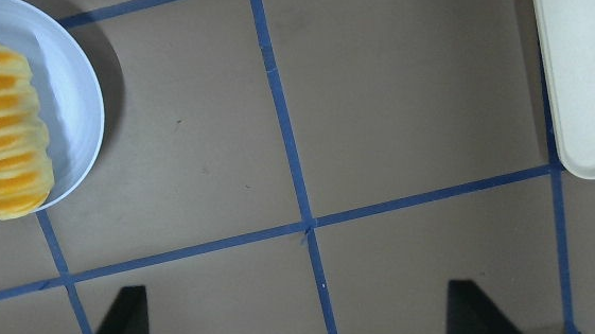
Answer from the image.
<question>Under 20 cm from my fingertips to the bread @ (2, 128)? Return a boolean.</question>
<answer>False</answer>
